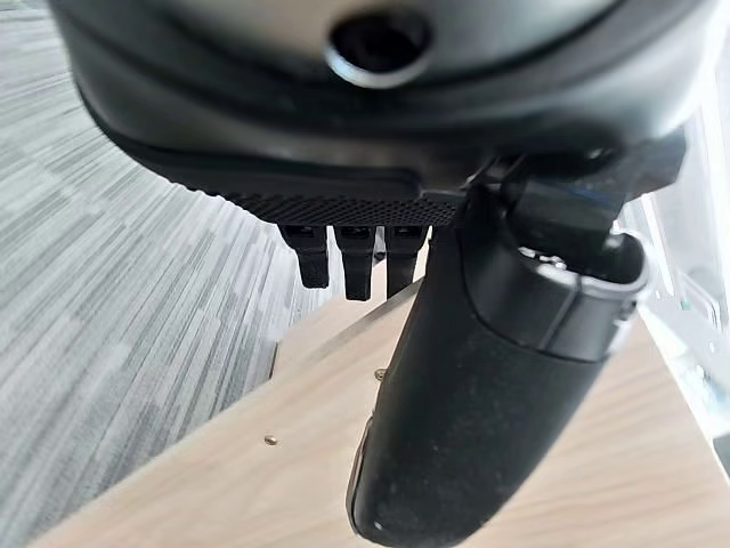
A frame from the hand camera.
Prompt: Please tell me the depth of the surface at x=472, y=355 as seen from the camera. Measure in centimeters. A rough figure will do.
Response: 6 centimeters.

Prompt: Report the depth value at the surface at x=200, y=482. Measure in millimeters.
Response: 158 millimeters.

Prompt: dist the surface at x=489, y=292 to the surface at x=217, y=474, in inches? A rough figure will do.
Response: 6 inches.

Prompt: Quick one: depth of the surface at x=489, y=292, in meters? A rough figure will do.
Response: 0.06 meters.

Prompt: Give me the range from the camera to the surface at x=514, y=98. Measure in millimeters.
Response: 44 millimeters.

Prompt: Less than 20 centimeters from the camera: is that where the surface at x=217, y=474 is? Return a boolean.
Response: True

